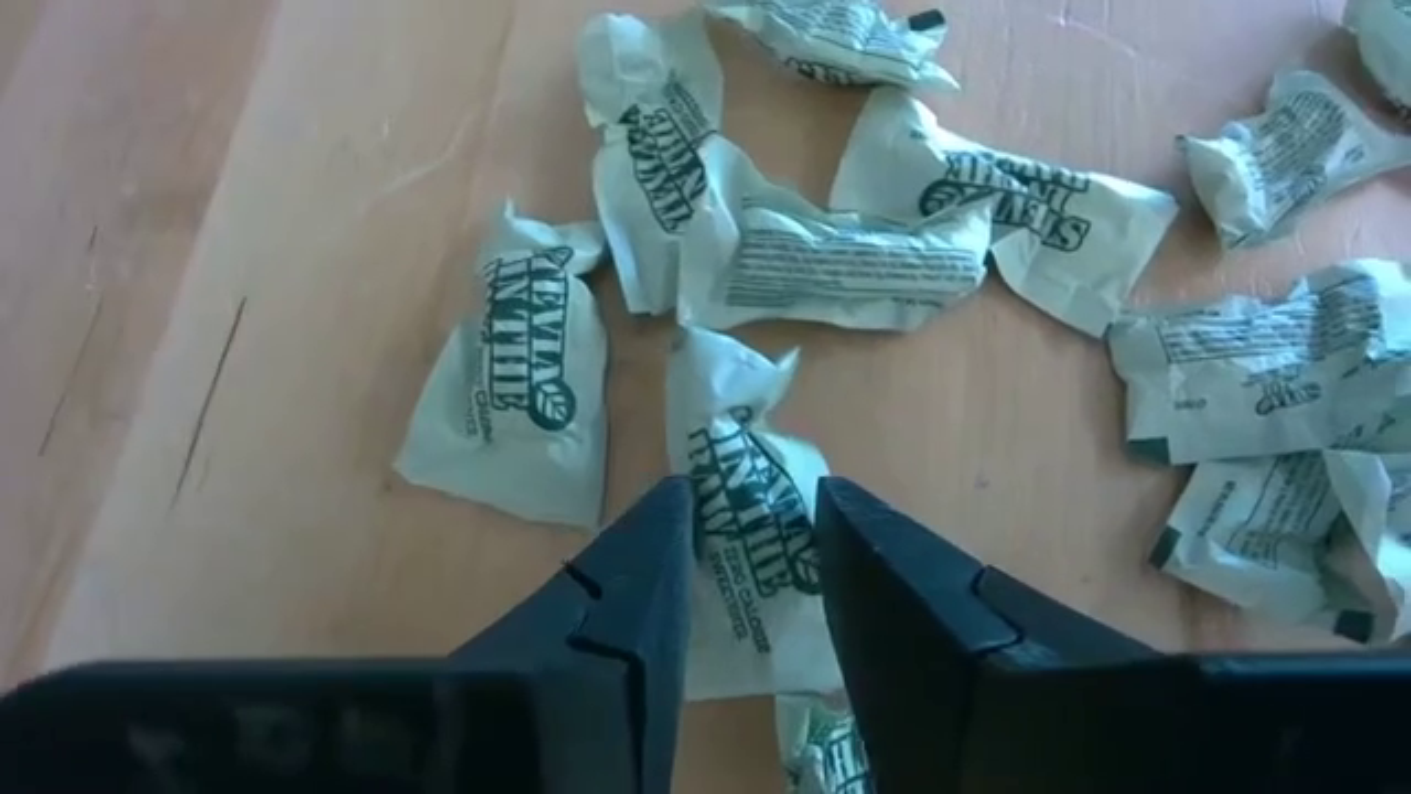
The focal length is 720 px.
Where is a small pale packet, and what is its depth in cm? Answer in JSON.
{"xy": [761, 647], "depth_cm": 10.7}
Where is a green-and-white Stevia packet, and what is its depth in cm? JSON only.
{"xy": [649, 67], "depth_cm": 13.3}
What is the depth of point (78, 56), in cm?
13.6
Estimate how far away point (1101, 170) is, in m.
0.139
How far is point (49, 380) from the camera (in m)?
0.119
